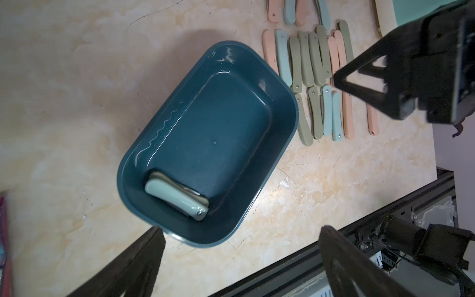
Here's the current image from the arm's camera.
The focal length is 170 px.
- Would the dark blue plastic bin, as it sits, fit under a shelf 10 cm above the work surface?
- yes
